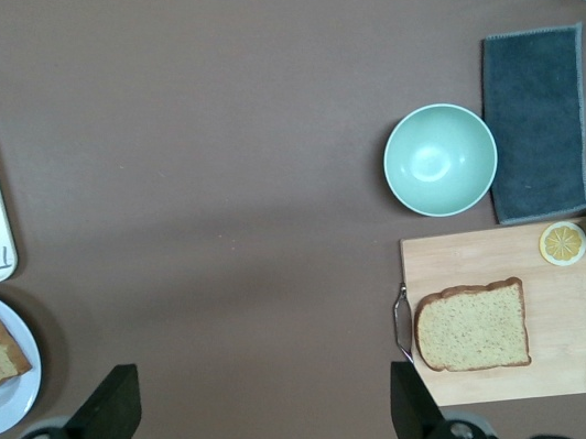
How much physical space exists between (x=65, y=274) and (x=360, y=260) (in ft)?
1.361

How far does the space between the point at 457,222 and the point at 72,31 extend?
0.573 metres

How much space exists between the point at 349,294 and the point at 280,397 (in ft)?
0.589

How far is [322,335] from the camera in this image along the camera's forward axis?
1.940ft

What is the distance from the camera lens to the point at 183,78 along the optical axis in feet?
1.839

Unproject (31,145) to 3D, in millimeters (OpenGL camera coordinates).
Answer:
(-361, 102, -583)

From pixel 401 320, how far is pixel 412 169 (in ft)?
0.671

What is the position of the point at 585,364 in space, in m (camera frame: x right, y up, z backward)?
(0.392, -0.195, -0.567)

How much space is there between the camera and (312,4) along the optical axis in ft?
1.772

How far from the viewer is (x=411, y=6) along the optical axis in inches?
21.02

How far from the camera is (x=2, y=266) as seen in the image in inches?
23.65

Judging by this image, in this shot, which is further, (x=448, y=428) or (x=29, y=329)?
(x=29, y=329)

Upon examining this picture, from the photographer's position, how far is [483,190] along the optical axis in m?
0.508

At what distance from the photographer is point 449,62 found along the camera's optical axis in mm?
540

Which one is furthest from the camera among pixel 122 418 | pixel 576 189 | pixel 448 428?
pixel 576 189

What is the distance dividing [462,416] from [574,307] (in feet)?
0.691

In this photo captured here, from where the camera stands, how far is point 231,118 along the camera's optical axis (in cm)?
56.3

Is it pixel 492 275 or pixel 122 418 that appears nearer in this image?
pixel 122 418

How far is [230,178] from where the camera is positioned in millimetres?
573

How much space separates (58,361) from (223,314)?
0.836 feet

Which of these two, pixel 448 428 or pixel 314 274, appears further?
pixel 314 274

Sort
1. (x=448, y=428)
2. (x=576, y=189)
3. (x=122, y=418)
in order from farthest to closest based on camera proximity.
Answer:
(x=576, y=189) > (x=122, y=418) > (x=448, y=428)

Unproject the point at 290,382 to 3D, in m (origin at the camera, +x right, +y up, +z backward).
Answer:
(-0.004, -0.230, -0.602)
